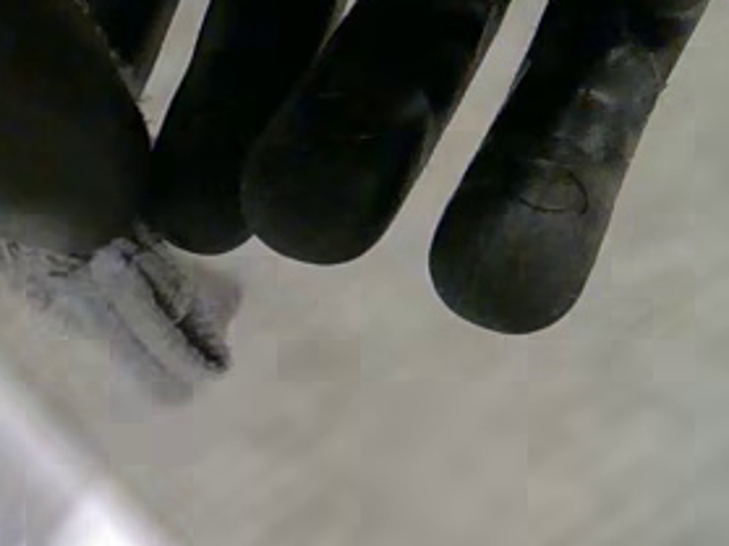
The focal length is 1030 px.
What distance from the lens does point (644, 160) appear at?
0.591m

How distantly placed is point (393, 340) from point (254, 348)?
82mm

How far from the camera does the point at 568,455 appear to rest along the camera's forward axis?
616mm

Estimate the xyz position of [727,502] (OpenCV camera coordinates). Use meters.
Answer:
(0.201, 0.130, 0.613)

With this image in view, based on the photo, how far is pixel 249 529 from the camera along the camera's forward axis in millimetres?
634

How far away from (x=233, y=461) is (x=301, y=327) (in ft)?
0.311

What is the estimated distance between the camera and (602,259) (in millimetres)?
600

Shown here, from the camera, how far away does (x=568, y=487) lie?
2.028 ft

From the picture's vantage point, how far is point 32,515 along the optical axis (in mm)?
556

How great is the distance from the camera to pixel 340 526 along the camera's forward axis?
63.1 cm

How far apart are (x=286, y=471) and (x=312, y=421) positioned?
3.6 centimetres

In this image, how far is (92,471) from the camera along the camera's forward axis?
63.6 centimetres

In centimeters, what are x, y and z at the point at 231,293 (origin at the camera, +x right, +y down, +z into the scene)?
(-7.8, 1.2, 60.0)

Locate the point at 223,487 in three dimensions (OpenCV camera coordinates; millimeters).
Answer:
(-88, 134, 632)

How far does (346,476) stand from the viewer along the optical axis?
0.626 m

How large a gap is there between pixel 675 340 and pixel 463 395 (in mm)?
118

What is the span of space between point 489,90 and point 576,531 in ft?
0.849

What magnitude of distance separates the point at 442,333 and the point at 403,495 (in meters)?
0.101
